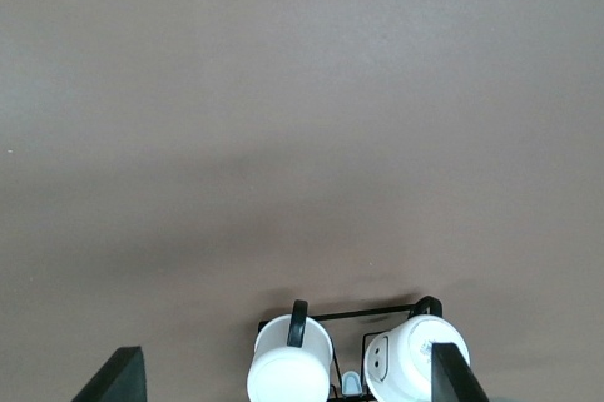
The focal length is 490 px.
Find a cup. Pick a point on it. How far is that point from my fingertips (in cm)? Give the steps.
Where the fingertips would meet: at (289, 352), depth ≈ 16.4 cm
Cup: at (288, 373), depth ≈ 50.9 cm
Forward = object depth − fingertip depth = 50.9 − 16.4 = 34.5 cm
Right of the fingertips ≈ -2.4 cm
Down from the fingertips ≈ 14.9 cm
Distance = √(forward² + right² + down²) = √(34.5² + (-2.4)² + 14.9²) = 37.7 cm
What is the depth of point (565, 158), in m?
0.603
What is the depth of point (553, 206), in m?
0.617
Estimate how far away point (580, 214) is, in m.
0.619
